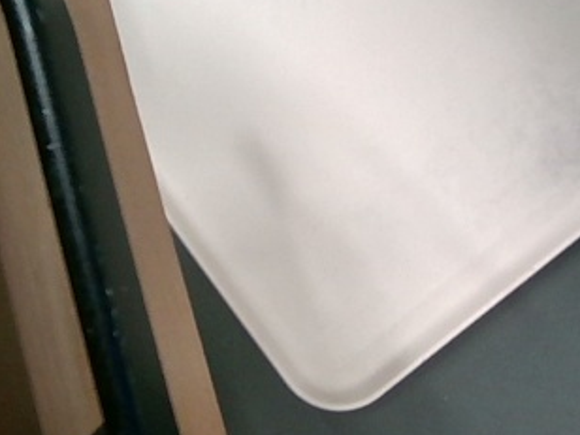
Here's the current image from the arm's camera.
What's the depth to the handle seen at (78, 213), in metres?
Close to 0.131 m.
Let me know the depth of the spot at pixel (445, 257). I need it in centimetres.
Its depth is about 38.6 cm.
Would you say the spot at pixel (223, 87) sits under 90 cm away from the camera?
yes
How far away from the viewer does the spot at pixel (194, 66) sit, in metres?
I'd estimate 0.421 m.
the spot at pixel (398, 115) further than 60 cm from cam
no
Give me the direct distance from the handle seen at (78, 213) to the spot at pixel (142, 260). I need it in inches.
About 3.4 in, straight-line.
